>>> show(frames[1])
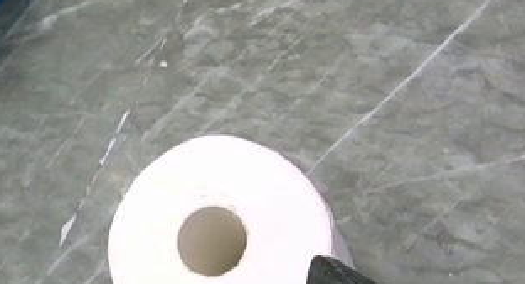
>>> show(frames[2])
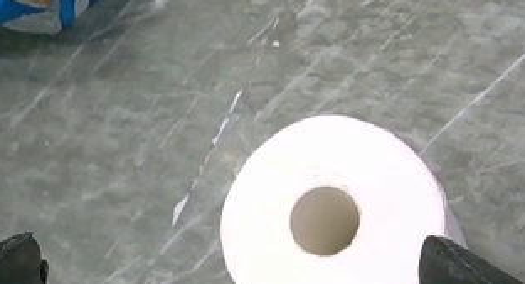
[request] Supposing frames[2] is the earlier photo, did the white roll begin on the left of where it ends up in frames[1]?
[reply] no
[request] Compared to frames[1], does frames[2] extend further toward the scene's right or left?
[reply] left
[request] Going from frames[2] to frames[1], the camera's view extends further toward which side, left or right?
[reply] right
